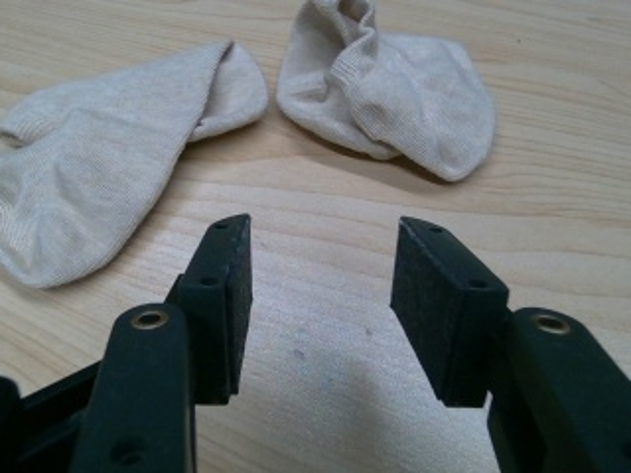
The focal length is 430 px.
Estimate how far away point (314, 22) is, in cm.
19.7
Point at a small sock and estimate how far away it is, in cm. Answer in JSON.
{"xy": [383, 91], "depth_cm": 15.8}
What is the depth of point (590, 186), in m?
0.167
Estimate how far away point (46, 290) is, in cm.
14.1
